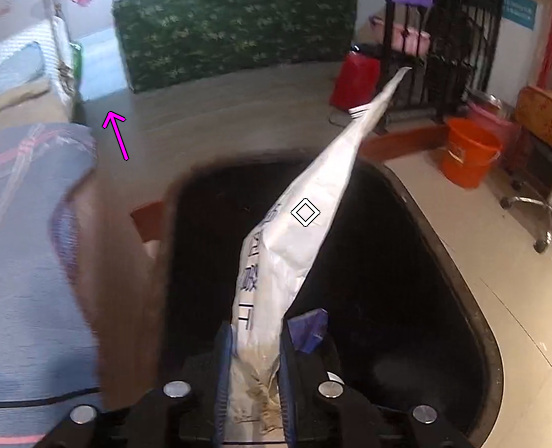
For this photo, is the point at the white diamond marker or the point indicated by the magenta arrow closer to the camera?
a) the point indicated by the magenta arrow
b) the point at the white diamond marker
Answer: b)
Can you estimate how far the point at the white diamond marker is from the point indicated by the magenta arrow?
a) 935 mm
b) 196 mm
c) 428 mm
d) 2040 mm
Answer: d)
